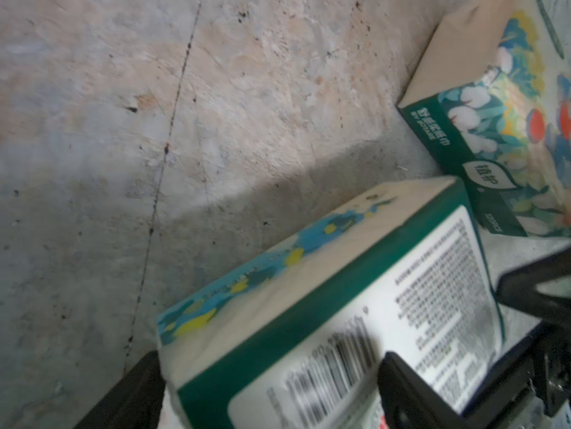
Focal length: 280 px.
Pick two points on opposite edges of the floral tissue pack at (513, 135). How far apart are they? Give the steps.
Actual size ≈ 16.4 cm
Opposite edges: (448, 14), (568, 236)
Apparent size = √((568 − 448)² + (236 − 14)²) = 252 px
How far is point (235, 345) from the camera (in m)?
0.080
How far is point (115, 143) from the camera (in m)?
0.113
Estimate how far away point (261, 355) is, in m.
0.080
